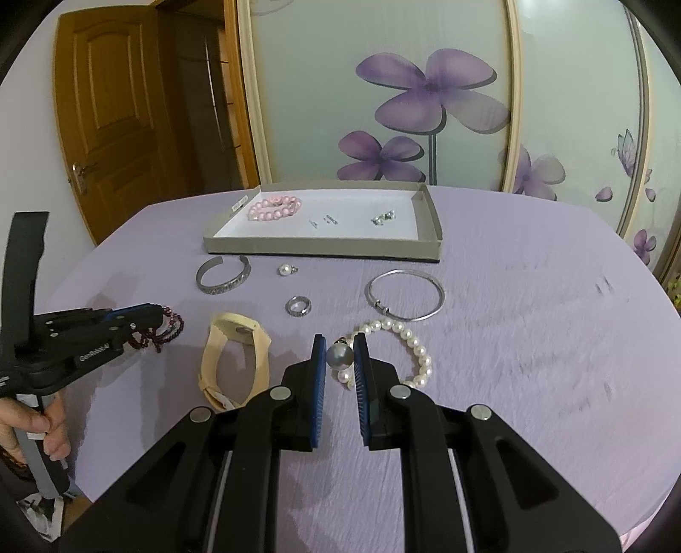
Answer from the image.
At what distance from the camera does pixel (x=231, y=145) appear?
231.6 cm

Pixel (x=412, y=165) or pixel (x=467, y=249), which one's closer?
pixel (x=467, y=249)

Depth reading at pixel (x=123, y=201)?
104.3 cm

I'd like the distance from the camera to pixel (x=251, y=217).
39.1 cm

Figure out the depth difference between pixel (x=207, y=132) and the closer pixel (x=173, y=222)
140.5 cm

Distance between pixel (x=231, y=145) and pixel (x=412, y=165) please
230.2 cm

